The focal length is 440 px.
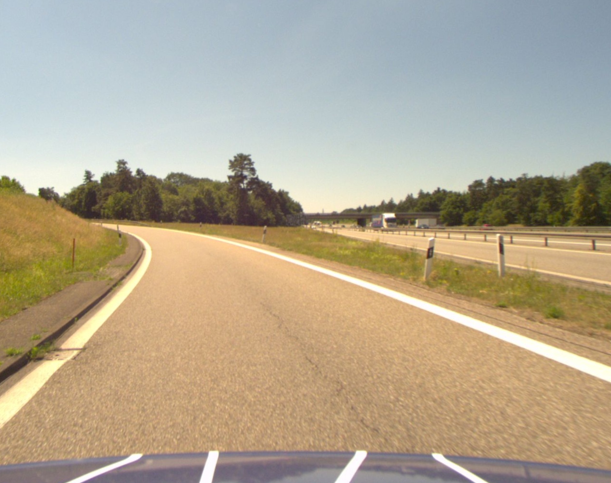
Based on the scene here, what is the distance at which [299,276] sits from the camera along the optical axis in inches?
487

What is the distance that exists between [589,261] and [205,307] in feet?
49.5

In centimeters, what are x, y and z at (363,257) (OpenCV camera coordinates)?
(194, 59, 1755)

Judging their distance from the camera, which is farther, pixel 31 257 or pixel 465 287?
pixel 31 257

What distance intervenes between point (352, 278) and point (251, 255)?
8.35 m

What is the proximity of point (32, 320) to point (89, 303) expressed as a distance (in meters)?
1.68

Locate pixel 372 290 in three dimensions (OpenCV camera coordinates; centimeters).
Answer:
(130, 106, 1001)

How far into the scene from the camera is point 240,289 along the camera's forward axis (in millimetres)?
10538

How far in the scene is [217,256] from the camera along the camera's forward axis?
1940 cm

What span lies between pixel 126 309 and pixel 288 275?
5.43 m

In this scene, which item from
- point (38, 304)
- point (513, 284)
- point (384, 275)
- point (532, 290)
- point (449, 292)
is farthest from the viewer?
point (384, 275)

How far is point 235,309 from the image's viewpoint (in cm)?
810

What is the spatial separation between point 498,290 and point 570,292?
5.35ft

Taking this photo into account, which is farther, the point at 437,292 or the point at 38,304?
the point at 437,292

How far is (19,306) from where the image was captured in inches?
296

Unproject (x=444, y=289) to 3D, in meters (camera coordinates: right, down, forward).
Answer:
(2.80, 1.02, 10.26)

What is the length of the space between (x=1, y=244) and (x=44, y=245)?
170 inches

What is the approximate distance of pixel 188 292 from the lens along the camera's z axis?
1017 cm

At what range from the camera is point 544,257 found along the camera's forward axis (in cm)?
1996

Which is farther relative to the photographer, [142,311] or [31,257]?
[31,257]

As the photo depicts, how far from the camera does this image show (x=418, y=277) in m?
11.7

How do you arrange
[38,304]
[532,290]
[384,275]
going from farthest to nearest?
[384,275], [532,290], [38,304]

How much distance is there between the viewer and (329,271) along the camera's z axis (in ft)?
43.1
